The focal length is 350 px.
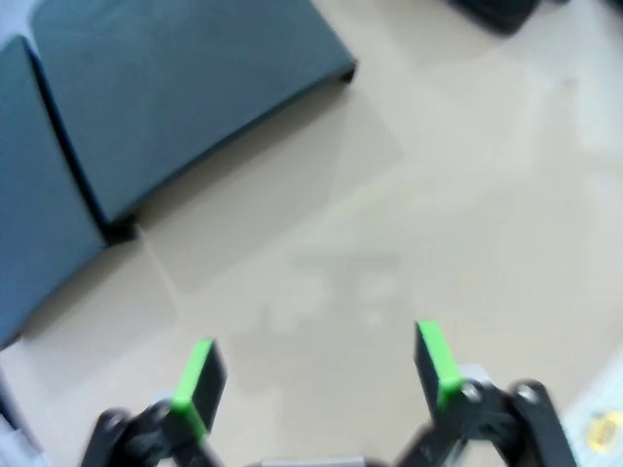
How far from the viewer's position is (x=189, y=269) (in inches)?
11.21

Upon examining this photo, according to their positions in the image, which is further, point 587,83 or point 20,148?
point 587,83

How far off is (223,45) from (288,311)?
0.206 m

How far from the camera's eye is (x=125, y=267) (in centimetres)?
29.1

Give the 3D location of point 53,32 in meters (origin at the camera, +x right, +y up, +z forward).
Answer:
(-0.234, 0.186, 0.214)

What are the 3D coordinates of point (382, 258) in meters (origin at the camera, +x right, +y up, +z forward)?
(0.053, -0.015, 0.271)

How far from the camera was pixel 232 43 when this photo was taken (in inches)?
8.62

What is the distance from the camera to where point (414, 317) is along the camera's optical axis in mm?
264

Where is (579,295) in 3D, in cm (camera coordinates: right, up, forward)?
(23.7, -5.0, 25.0)

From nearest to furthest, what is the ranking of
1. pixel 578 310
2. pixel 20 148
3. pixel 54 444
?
pixel 20 148
pixel 578 310
pixel 54 444

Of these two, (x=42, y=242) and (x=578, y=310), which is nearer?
(x=42, y=242)

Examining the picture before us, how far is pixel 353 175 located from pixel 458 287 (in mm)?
123

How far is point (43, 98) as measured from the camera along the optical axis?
220 mm

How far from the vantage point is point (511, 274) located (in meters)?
0.259

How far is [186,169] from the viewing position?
23.5 cm

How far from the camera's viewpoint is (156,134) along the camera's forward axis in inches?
8.76

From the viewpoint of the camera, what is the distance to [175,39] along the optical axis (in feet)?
0.716

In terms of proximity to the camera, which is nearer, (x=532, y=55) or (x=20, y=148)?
(x=20, y=148)

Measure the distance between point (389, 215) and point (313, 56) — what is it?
13.3 centimetres

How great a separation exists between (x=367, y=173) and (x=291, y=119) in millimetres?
81

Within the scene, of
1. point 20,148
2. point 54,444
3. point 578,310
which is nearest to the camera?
point 20,148

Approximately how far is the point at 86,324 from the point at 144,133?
0.651ft

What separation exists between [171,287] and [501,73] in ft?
1.184
